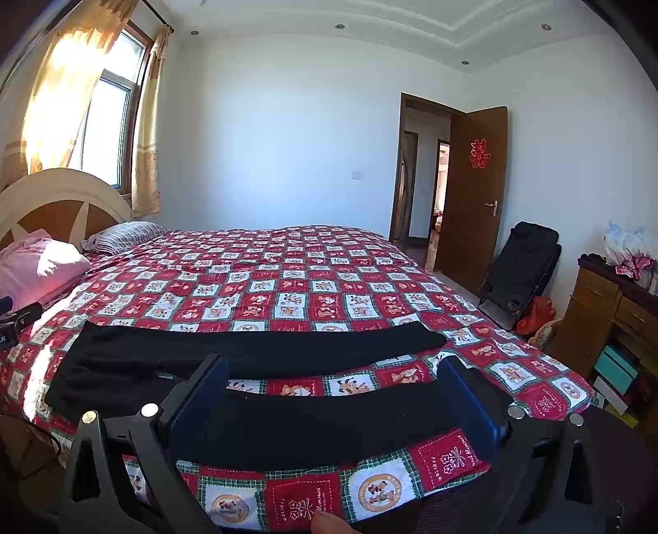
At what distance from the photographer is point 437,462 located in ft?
0.753

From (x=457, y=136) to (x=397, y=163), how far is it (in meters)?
0.954

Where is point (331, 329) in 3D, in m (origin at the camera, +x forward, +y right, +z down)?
(0.588, -0.001, 0.110)

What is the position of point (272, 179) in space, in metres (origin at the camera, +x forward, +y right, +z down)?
(2.325, -0.588, -1.029)

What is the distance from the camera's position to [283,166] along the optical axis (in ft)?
7.517

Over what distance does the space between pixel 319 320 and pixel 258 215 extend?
2093 mm

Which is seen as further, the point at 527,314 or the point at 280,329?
the point at 527,314

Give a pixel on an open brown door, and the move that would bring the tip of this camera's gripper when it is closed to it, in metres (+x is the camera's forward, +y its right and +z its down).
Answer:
(477, 193), offset (2.131, 1.560, -0.992)

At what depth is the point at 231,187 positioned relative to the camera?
7.439 ft

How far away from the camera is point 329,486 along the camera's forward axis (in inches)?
9.20

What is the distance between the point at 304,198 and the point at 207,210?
40.15 inches

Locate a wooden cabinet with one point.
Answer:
[594,316]

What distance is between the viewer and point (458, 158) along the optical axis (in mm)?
2482

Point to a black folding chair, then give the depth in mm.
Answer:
(522,267), 1673 mm

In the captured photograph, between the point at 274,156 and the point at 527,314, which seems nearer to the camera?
the point at 527,314

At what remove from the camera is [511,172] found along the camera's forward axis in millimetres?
1847

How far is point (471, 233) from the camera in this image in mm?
2452

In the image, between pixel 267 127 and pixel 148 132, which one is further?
pixel 267 127

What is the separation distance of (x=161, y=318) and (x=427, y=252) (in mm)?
4566

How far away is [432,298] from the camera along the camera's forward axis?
781mm
